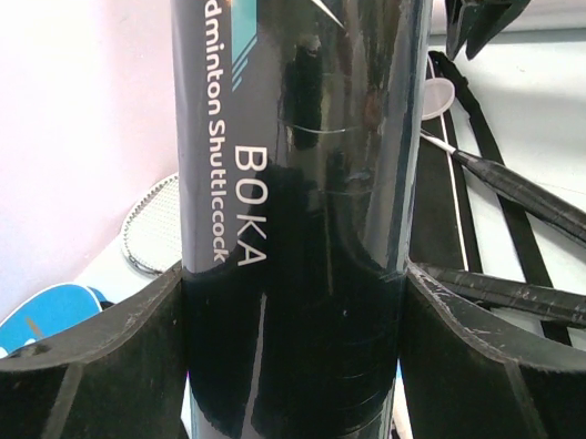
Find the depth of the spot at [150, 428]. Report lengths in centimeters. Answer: 9.4
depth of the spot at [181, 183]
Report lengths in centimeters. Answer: 11.1
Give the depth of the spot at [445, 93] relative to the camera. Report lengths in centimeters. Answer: 53.6
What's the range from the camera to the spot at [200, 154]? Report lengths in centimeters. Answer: 9.9
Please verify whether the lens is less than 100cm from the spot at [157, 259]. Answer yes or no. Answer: Yes.
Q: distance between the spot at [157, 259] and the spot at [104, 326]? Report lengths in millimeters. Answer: 535
